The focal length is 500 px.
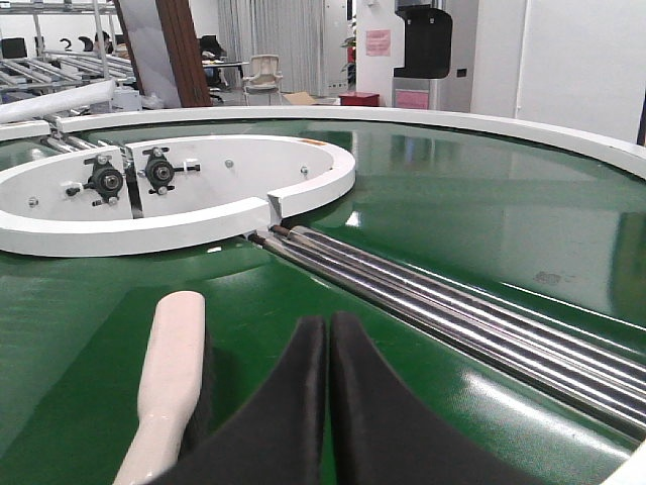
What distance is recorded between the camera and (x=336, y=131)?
1436mm

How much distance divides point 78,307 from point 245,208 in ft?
0.781

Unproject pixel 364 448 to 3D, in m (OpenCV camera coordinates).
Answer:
(0.006, 0.030, 0.068)

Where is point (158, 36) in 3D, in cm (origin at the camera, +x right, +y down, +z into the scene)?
(-66.1, -76.3, 202.9)

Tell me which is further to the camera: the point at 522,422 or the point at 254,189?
the point at 254,189

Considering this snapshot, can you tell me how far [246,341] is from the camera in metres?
0.443

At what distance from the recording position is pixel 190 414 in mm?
280

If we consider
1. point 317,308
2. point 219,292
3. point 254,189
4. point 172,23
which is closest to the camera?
point 317,308

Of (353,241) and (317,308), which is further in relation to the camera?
(353,241)

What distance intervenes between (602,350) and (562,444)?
130mm

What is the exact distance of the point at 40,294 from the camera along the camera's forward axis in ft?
1.746

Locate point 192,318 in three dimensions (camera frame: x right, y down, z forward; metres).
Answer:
(-0.097, 0.069, 0.371)

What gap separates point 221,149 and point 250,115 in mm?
576

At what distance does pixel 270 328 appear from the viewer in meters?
0.461

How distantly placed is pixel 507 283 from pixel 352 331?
46.5 cm

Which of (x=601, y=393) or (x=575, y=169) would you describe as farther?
(x=575, y=169)

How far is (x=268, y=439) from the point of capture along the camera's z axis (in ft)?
0.225

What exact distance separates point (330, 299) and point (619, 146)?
2.561ft

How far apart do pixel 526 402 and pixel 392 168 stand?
27.51 inches

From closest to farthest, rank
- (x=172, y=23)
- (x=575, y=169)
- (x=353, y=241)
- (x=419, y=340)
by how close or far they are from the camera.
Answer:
(x=419, y=340)
(x=353, y=241)
(x=575, y=169)
(x=172, y=23)

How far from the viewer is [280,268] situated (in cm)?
58.1

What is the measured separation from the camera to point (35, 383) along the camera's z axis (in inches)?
15.59

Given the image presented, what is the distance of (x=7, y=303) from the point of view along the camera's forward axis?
0.516m
